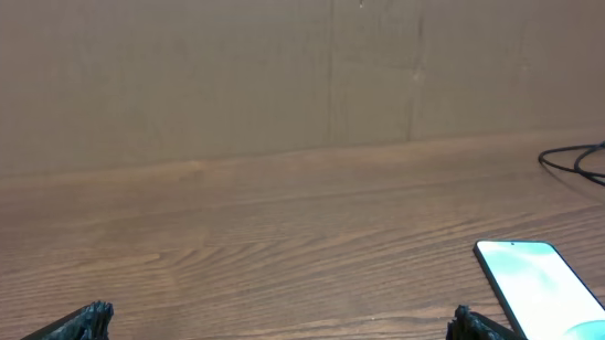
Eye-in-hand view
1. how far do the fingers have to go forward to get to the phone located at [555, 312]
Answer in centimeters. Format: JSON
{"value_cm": 15.0}
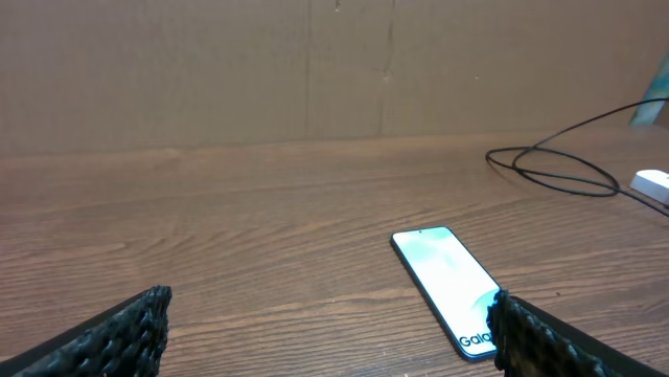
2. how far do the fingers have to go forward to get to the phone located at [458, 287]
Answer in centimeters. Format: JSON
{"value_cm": 17.9}
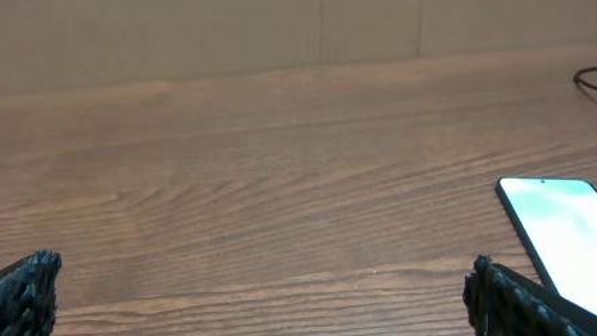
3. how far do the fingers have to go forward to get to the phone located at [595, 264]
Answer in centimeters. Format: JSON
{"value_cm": 15.0}
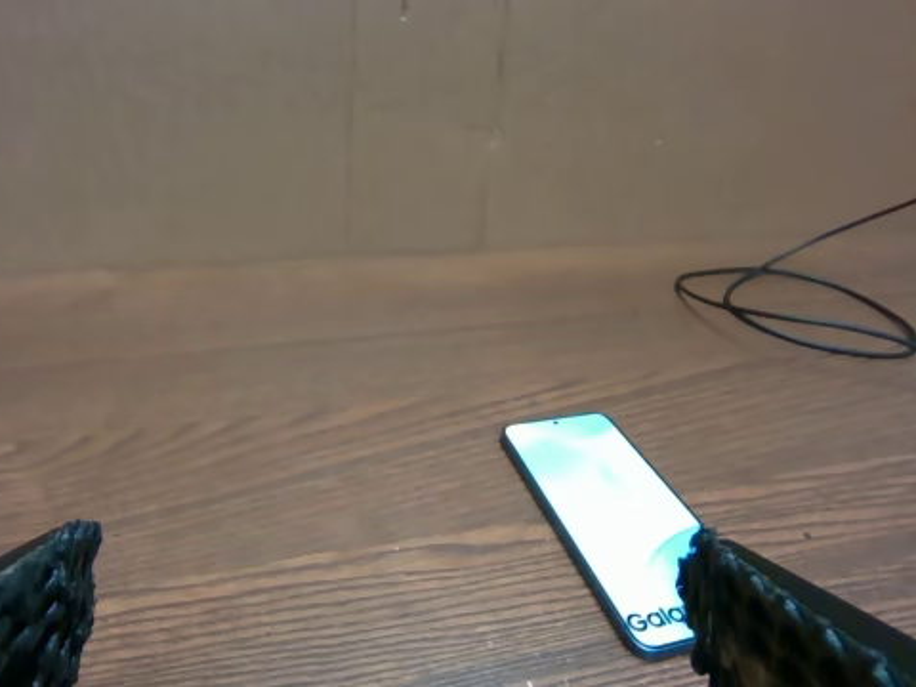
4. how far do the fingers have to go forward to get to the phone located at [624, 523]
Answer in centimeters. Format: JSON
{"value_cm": 17.9}
